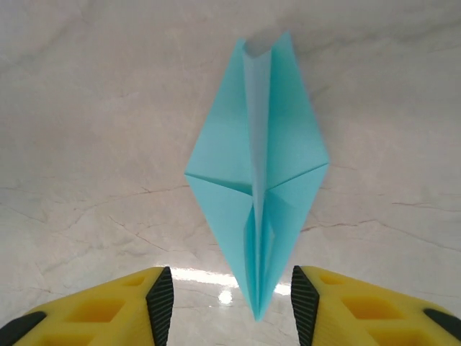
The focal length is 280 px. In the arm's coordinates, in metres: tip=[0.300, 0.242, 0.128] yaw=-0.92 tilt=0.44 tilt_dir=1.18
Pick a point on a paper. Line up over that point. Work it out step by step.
Paper: pixel (258, 165)
Where the gripper would land: (268, 209)
Offset right in the picture: about -0.007 m
Offset up in the picture: about 0.032 m
Picture right, in the arm's axes = (cos(yaw), sin(yaw)) = (cos(-0.92), sin(-0.92)) = (0.606, -0.796)
Picture up, in the arm's axes = (-sin(yaw), cos(yaw)) = (0.796, 0.606)
Move = offset right * picture right + offset up * picture up = -0.007 * (0.606, -0.796) + 0.032 * (0.796, 0.606) = (0.021, 0.025) m
New position = tip + move = (0.300, 0.242) + (0.021, 0.025) = (0.321, 0.267) m
Distance to move = sqrt(0.021^2 + 0.025^2) = 0.033 m
Lined up already (within 0.02 m)? 0.033 >= 0.02, so no
